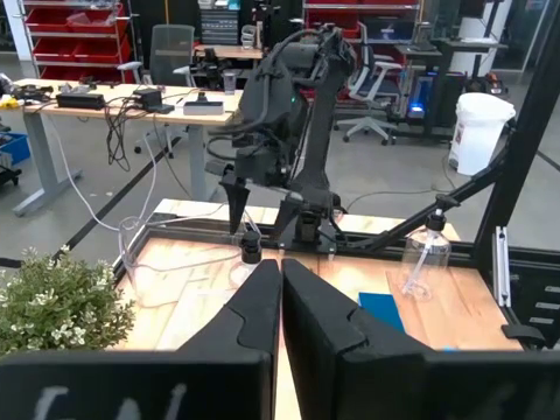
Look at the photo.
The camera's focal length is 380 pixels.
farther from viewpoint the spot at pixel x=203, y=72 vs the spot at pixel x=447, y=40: spot at pixel x=447, y=40
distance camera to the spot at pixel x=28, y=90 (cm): 227
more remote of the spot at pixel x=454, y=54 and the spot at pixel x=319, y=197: spot at pixel x=454, y=54
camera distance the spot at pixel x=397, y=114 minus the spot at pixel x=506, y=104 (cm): 79
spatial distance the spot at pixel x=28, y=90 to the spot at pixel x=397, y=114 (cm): 326
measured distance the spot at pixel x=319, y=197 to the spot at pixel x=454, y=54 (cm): 365
